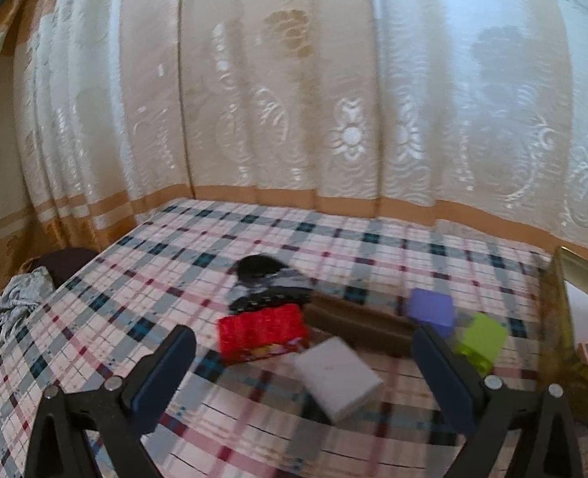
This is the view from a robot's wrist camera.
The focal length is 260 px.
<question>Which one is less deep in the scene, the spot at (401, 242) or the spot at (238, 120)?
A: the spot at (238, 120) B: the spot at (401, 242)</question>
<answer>B</answer>
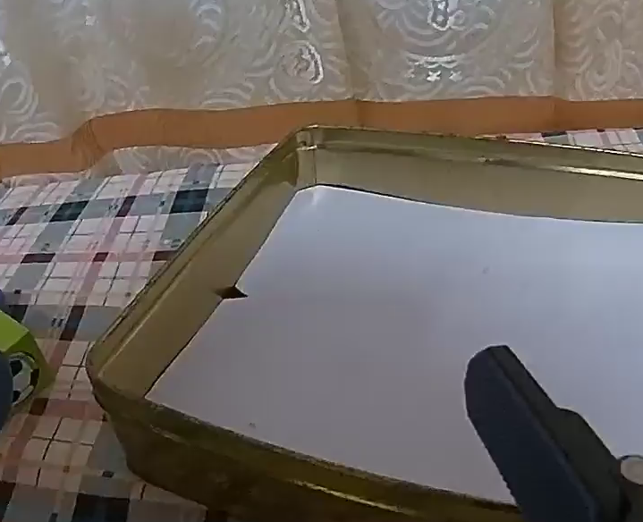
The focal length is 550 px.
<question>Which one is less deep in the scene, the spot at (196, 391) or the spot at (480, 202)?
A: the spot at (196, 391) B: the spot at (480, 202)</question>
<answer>A</answer>
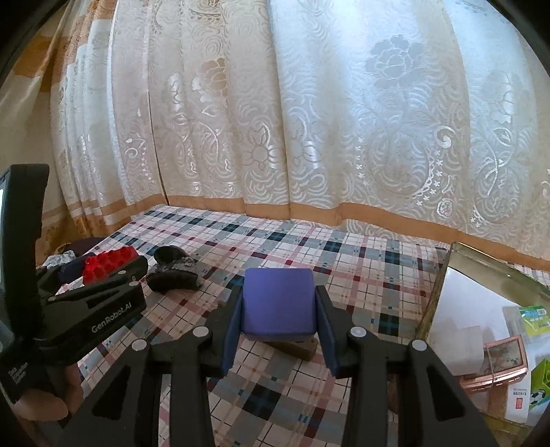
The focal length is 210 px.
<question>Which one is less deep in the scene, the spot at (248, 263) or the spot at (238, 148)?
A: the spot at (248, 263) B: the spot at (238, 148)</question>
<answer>A</answer>
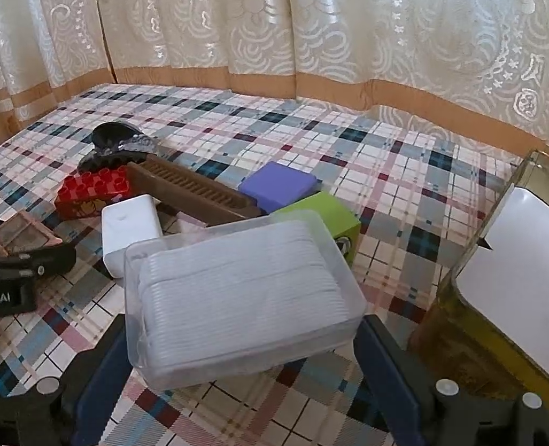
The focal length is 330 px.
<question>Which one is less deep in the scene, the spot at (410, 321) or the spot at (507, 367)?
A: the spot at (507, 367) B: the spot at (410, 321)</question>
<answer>A</answer>
